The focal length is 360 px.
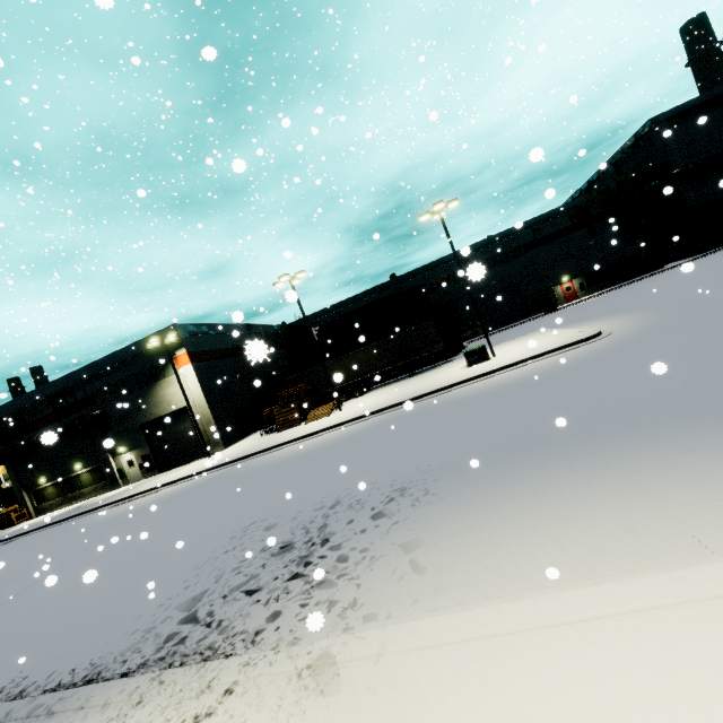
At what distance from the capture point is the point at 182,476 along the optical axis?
23188 millimetres

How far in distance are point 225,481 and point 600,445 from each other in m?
16.1

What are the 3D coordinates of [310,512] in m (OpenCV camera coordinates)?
(-1.34, 3.94, 9.44)

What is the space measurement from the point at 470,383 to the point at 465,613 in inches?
592

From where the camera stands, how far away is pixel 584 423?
837cm

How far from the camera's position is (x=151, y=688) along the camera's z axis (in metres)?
4.66

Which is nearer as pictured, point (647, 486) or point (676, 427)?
point (647, 486)

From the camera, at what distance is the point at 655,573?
3.77 m

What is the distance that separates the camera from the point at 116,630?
7.14 metres

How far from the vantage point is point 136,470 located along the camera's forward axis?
103ft

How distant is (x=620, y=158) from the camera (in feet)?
157

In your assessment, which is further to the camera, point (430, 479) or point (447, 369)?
point (447, 369)

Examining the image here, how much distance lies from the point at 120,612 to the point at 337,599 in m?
5.77

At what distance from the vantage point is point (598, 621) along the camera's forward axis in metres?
3.30

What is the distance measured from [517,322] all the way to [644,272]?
14.5 metres

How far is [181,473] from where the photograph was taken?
81.0 feet

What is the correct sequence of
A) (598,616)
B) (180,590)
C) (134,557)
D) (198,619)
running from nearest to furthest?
(598,616) → (198,619) → (180,590) → (134,557)

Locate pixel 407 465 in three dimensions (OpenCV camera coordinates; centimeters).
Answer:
(127, 291, 1007)

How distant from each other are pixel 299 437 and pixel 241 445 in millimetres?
8977

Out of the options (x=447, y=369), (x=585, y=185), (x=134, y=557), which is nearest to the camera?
(x=134, y=557)

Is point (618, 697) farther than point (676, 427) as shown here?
No

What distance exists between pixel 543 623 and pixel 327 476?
9169 millimetres

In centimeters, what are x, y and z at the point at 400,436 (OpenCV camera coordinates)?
(145, 280, 1345)
